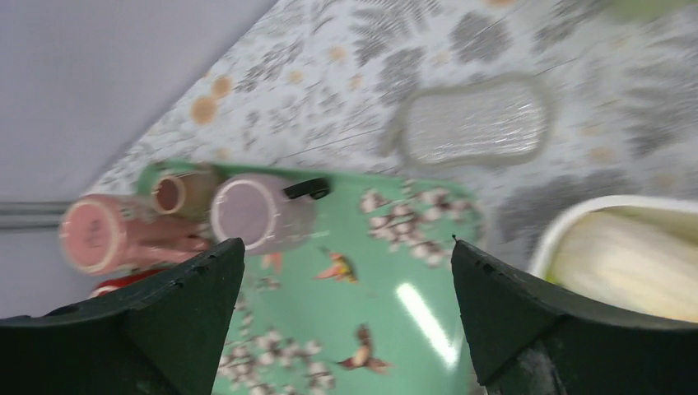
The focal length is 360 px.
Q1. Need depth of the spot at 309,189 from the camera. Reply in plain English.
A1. It's about 35.6cm away.

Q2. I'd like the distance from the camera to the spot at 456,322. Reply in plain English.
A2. Maybe 37.5cm.

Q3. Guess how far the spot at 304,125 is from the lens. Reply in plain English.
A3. I'd say 43.2cm.

